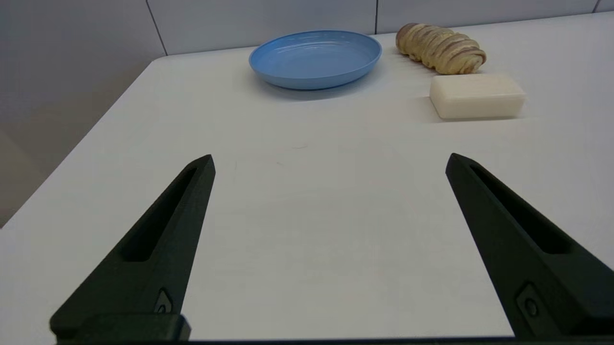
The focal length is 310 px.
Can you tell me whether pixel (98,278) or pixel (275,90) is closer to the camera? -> Pixel (98,278)
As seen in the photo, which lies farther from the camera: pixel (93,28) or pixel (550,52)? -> Pixel (93,28)
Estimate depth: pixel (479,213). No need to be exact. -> Roughly 99 mm
